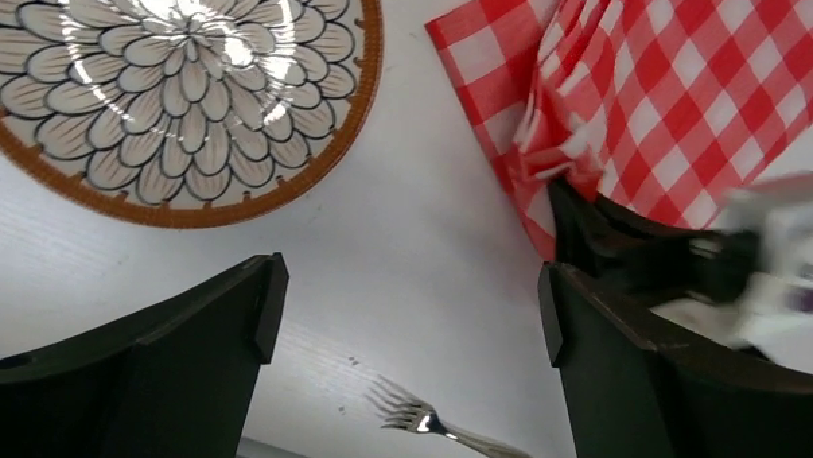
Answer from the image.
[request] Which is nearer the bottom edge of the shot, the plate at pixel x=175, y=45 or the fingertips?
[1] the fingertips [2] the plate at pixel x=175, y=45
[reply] 1
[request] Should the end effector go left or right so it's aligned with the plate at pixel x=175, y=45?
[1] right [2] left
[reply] 2
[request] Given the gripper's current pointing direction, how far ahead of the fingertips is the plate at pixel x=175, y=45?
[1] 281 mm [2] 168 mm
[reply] 2
